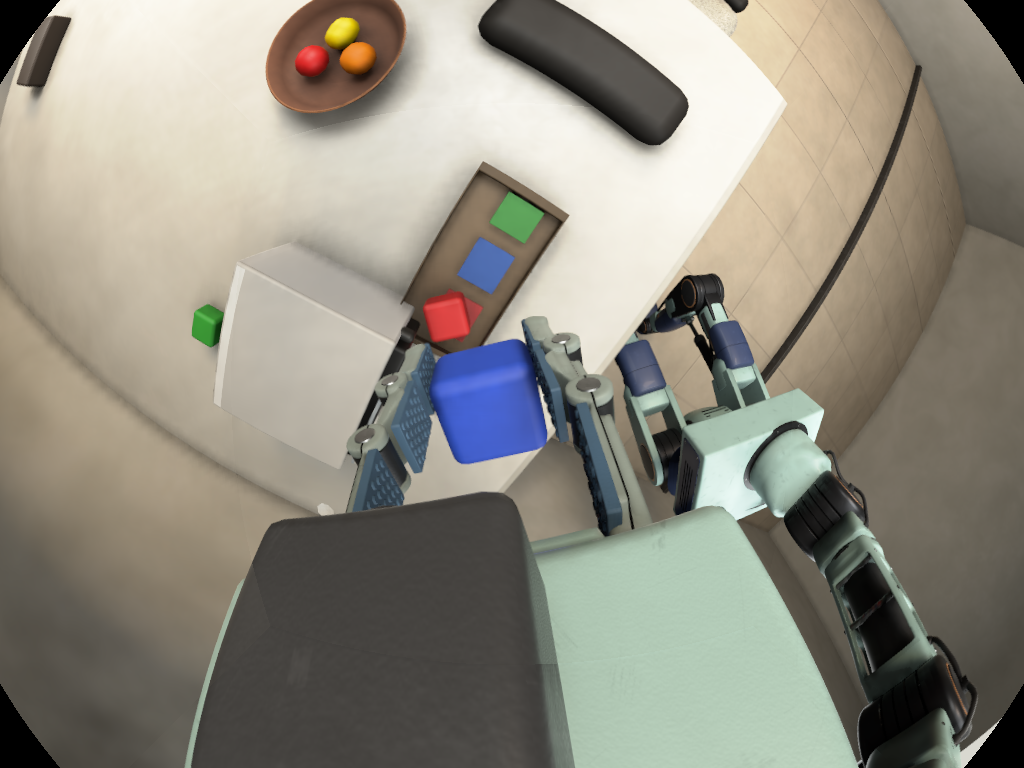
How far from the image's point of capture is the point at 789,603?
4.909 feet

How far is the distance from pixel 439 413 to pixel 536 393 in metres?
0.045

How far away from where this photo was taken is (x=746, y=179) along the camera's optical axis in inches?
41.67

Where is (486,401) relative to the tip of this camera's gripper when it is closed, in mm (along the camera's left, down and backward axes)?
(-4, 15, 13)

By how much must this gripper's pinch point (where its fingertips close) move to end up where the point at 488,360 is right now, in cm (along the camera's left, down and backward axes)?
(-0.4, -0.4, 0.6)

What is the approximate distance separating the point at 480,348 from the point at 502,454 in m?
0.054

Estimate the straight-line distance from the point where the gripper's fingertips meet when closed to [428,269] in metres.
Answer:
0.295

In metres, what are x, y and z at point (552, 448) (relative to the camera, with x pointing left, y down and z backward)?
(-0.173, 0.275, -1.501)

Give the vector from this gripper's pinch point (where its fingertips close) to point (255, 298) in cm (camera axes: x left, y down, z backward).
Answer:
(24.9, -8.1, -12.4)

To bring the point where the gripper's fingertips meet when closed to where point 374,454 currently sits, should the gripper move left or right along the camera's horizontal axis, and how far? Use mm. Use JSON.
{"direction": "left", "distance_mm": 29}

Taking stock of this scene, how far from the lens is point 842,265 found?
1.196m

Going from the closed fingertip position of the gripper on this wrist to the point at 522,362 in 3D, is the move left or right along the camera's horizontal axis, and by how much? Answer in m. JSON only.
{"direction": "right", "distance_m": 0.020}

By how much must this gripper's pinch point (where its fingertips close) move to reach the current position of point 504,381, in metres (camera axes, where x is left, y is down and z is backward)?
(-0.012, 0.006, 0.016)

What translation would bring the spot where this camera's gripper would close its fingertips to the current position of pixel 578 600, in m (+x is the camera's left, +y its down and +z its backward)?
(-0.024, 0.035, 0.131)

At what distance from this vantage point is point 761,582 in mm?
34

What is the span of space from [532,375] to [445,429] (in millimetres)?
48

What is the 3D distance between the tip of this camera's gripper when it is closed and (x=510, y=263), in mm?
283

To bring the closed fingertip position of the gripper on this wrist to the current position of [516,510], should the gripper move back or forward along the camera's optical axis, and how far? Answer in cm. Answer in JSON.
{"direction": "back", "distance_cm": 13.9}

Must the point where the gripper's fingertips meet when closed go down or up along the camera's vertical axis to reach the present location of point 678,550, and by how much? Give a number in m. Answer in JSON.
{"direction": "down", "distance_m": 0.030}

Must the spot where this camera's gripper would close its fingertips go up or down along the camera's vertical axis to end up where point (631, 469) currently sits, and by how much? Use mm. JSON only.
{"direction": "down", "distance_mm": 30}
